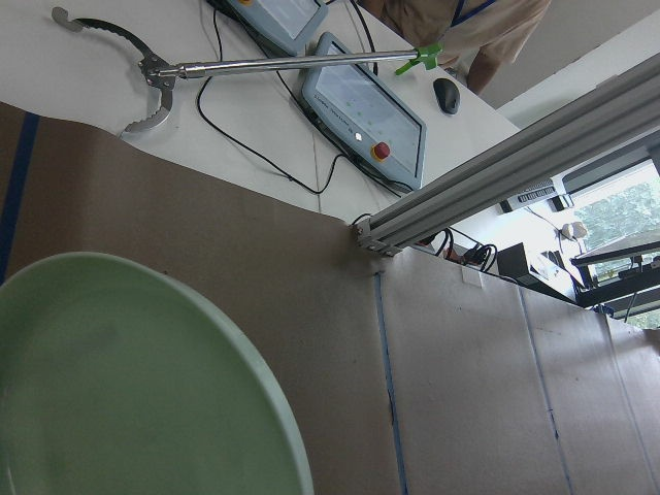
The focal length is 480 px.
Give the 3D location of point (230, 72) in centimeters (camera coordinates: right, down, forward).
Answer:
(-14.6, -25.9, 69.9)

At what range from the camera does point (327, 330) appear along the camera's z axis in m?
0.53

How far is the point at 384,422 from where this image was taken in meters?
0.54

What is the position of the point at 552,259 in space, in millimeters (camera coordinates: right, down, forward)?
(581, 24, 1258)

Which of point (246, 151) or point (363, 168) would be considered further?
point (363, 168)

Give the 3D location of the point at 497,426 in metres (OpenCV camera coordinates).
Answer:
(0.241, 0.254, 0.691)

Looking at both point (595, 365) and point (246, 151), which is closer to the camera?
point (246, 151)

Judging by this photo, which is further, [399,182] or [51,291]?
[399,182]

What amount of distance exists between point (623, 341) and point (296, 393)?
108.8 cm

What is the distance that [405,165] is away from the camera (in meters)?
0.95

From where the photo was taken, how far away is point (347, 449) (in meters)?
0.49

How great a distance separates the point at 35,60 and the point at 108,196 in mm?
244

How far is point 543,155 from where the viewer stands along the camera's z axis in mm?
462

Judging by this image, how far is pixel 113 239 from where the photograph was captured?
0.40 m

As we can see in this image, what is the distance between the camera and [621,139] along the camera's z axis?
438 mm

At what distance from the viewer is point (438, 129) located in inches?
47.45

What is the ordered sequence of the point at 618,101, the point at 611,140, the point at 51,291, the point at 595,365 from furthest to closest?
1. the point at 595,365
2. the point at 611,140
3. the point at 618,101
4. the point at 51,291

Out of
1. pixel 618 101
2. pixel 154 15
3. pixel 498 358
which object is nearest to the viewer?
pixel 618 101

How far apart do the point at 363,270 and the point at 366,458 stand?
22.1 centimetres

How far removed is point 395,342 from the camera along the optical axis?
60.2 cm

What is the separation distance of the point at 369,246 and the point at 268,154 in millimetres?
235

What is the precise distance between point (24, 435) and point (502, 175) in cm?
44.9

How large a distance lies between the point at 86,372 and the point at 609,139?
0.46m
